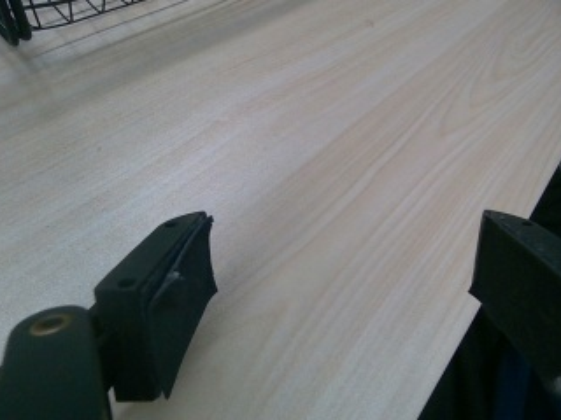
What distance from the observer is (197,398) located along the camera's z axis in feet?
0.421

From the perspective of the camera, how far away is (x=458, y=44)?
254 millimetres

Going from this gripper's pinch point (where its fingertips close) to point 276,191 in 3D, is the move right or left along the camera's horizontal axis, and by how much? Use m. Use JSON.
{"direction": "left", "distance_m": 0.019}

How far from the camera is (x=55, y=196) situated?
0.137 metres

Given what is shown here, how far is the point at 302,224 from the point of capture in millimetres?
164

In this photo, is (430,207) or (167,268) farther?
(430,207)

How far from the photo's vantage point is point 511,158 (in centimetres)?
22.9

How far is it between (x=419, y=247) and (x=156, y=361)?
14.2 cm

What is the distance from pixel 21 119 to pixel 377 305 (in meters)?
0.155

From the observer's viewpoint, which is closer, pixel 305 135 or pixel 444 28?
pixel 305 135

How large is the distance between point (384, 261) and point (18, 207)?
0.142 m

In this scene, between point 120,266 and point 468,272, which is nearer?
point 120,266

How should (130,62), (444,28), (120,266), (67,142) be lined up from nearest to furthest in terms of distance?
(120,266) < (67,142) < (130,62) < (444,28)

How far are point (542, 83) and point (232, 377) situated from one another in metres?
0.300

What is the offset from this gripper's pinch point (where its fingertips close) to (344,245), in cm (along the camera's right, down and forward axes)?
(1.1, 0.8, 5.5)

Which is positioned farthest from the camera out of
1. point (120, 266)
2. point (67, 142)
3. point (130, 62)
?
point (130, 62)

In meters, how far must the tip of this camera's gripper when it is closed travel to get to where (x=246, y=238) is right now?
0.052

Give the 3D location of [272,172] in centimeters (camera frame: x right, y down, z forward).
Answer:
(-0.3, -1.7, 16.9)

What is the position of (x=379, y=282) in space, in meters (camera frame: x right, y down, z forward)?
(0.044, 0.032, 0.166)

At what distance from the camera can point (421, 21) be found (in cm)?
24.8

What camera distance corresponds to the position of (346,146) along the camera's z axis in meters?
0.188

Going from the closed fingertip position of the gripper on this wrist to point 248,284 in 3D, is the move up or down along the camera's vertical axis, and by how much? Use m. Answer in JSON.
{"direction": "down", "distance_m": 0.021}

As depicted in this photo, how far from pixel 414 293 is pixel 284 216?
0.228 ft

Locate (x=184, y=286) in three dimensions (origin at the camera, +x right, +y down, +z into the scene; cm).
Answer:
(-2.1, 1.7, 8.7)

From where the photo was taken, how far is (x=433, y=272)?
0.178 m

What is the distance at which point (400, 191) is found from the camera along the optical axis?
0.189 m

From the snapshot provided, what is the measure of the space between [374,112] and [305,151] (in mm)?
52
